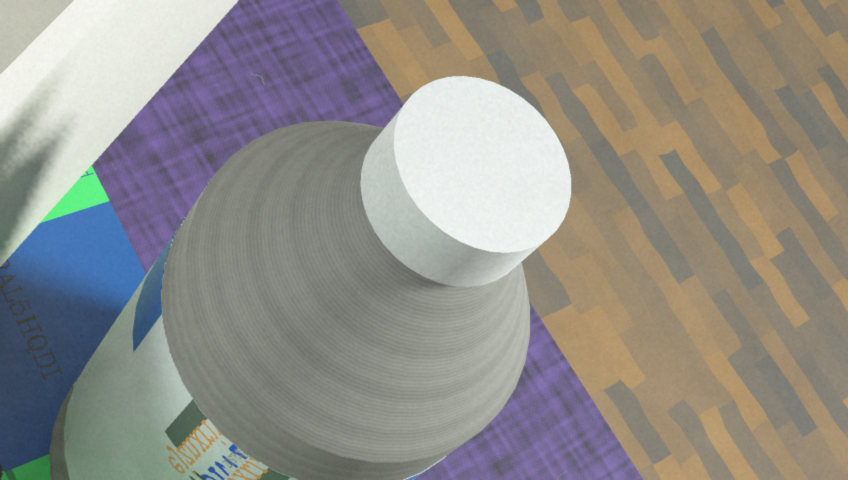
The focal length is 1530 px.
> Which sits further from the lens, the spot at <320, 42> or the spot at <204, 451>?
the spot at <320, 42>
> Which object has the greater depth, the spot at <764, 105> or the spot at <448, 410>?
the spot at <764, 105>
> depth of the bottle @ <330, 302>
~242 millimetres
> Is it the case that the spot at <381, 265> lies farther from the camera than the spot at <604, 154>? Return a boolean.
false
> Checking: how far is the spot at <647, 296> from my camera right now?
~1246 millimetres
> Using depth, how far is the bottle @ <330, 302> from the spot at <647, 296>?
~1024 millimetres
